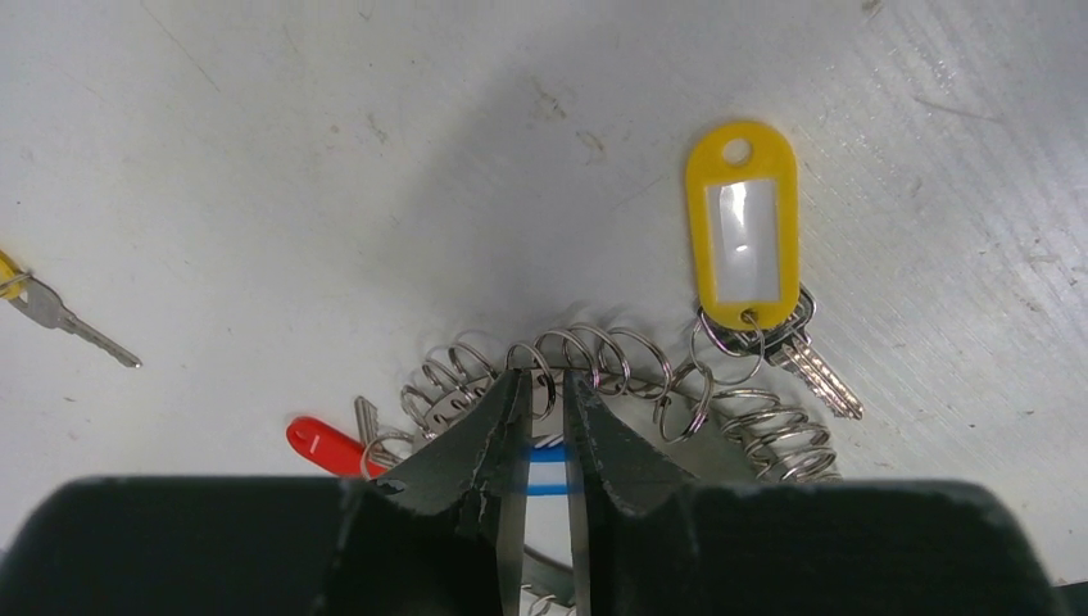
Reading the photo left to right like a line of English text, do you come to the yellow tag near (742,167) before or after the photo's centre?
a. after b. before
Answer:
a. after
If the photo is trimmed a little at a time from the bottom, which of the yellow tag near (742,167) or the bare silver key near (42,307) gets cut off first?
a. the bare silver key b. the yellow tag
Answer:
a. the bare silver key
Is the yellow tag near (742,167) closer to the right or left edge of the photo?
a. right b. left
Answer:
a. right
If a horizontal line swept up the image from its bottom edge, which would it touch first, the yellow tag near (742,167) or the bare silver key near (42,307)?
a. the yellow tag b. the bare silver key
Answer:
b. the bare silver key
